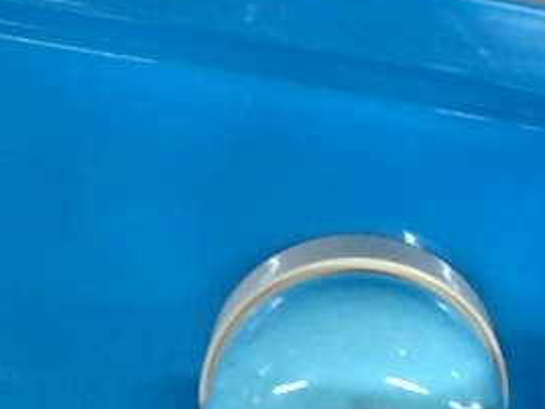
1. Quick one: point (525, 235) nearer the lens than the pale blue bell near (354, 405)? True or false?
false
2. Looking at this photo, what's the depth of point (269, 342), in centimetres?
14.5cm
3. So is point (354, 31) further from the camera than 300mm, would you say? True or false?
false
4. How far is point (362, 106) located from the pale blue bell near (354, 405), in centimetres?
5.8cm
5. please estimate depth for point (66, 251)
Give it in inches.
6.8in
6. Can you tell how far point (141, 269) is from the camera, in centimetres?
17.3cm
